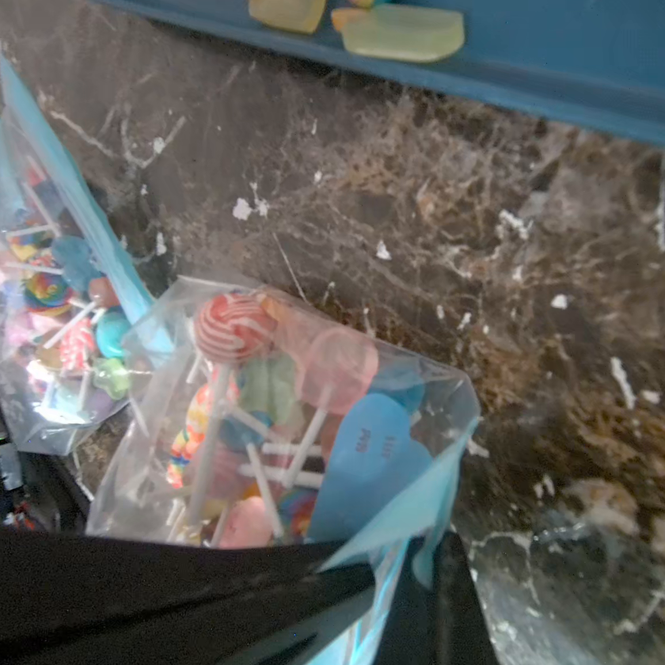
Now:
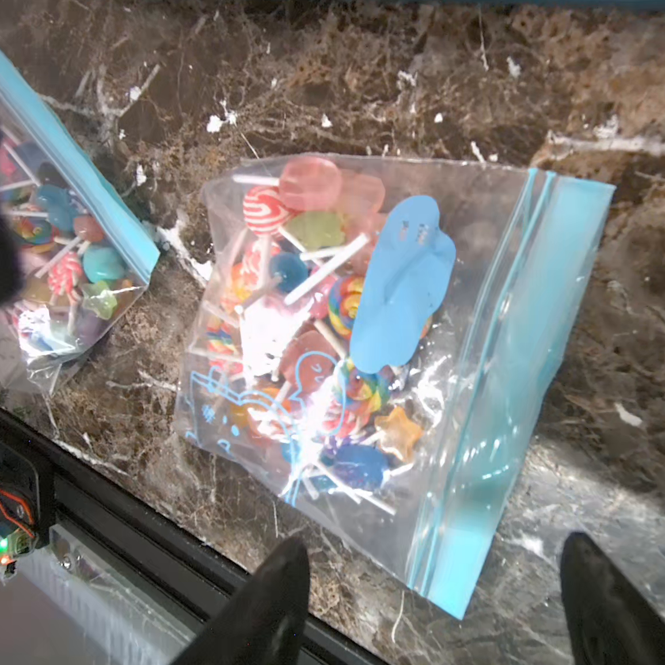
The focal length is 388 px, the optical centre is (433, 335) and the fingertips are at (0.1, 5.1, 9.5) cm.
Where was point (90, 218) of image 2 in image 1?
[106, 282]
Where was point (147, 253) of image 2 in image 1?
[159, 344]
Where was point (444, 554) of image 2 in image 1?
out of view
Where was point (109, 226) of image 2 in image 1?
[123, 300]
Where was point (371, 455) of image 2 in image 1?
out of view
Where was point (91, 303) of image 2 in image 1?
[102, 381]
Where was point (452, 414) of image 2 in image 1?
out of view
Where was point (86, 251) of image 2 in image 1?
[100, 321]
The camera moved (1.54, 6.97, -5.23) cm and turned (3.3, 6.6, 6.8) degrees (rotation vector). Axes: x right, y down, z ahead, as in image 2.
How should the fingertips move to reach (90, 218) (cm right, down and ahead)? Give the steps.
Match in image 1: (106, 282)
Lens distortion: small
With the camera's turn undone = (106, 282) rotated by (-3.3, -6.6, -6.8) degrees = (19, 346)
Shift in y = 346 − 218 = 128 px
Pixels from centre = 346 − 335 = 11 px
Depth = (focal length × move down − pixels from centre × move ahead) ÷ shift = (388 × 6.97 − 11 × (-5.23)) ÷ 128 = (2704.36 − (-57.53)) ÷ 128 = 2761.89 ÷ 128 = 21.6 cm
Right of the camera ≈ -19.2 cm
Down from the camera ≈ -6.1 cm
From the fingertips = (right, down, depth) − fingertips = (-19.2, -6.1, 21.6) − (0.1, 5.1, 9.5) = (-19.3, -11.2, 12.1) cm
Would closing now pinch that exact spot? no
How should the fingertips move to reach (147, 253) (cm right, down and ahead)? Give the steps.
Match in image 1: (159, 344)
Lens distortion: small
With the camera's turn undone = (159, 344) rotated by (-3.3, -6.6, -6.8) degrees = (89, 407)
Shift in y = 407 − 253 = 154 px
Pixels from centre = 407 − 335 = 72 px
Depth = (focal length × move down − pixels from centre × move ahead) ÷ shift = (388 × 6.97 − 72 × (-5.23)) ÷ 154 = (2704.36 − (-376.56)) ÷ 154 = 3080.92 ÷ 154 = 20.0 cm
Right of the camera ≈ -14.8 cm
Down from the camera ≈ -3.9 cm
From the fingertips = (right, down, depth) − fingertips = (-14.8, -3.9, 20.0) − (0.1, 5.1, 9.5) = (-14.9, -9.0, 10.5) cm
Would closing now pinch that exact spot? no
